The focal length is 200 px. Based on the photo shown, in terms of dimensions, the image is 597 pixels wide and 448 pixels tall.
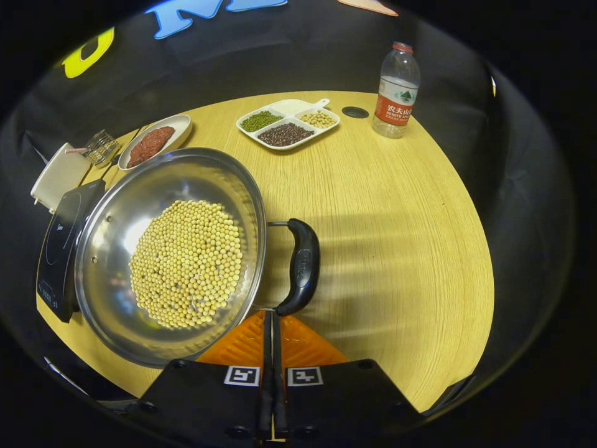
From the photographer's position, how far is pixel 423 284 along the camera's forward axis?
182 mm

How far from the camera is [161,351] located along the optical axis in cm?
12.7

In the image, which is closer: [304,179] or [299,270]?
[299,270]

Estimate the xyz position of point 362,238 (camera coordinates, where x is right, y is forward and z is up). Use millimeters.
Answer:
(73, 217, -18)

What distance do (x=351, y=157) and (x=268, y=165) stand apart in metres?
0.128

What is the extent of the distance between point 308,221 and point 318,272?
4.07 inches

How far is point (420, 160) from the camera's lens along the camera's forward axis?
27.3 cm

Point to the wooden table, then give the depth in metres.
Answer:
(402, 249), 0.206 metres

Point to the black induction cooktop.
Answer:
(60,242)

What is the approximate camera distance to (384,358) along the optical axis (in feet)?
0.481

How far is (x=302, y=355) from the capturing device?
0.266 feet

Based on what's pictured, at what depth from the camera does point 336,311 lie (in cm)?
17.9

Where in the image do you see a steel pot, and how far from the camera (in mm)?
(172, 255), 217 mm

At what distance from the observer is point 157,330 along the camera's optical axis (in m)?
0.158

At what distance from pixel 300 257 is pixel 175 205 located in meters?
0.221

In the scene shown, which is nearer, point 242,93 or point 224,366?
point 224,366

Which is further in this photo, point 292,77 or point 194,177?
point 292,77

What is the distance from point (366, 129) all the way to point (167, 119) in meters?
0.498

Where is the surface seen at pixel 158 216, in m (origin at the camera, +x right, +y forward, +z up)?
(-0.209, 0.248, 0.014)

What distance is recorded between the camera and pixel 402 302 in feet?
0.576
